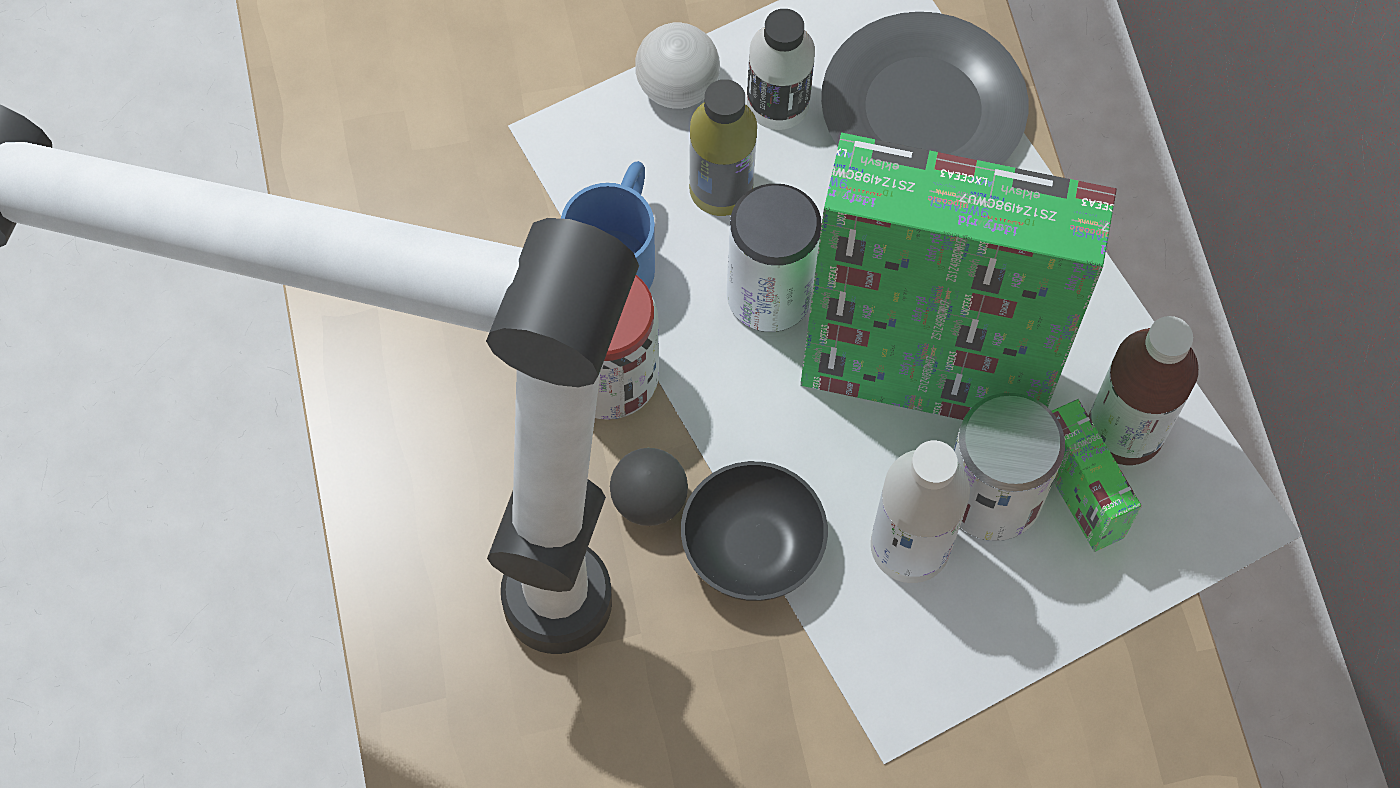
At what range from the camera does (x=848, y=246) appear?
1480 mm

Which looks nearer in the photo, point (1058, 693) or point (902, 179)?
point (902, 179)

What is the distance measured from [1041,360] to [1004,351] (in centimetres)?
2.6

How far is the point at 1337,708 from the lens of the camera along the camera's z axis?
2277 mm

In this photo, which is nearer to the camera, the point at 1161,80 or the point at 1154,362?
the point at 1154,362

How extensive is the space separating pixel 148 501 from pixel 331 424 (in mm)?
731

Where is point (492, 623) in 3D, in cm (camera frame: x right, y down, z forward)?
(-14.9, 16.5, 162.7)

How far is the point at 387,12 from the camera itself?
6.003ft

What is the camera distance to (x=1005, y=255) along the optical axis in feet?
4.735

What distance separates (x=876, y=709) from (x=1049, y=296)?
330 millimetres

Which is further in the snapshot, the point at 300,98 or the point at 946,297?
the point at 300,98

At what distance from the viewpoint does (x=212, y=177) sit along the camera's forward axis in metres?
2.500

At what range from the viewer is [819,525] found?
1.632 m

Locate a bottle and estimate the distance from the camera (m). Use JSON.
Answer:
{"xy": [722, 148], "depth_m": 1.666}

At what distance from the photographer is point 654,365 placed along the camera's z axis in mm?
1650

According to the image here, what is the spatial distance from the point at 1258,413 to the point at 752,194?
0.968 meters

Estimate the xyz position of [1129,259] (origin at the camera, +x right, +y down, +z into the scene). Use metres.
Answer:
(0.470, -0.147, 2.474)

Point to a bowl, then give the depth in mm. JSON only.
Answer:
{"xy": [754, 530], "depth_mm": 1652}

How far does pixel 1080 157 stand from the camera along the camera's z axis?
2.523 metres
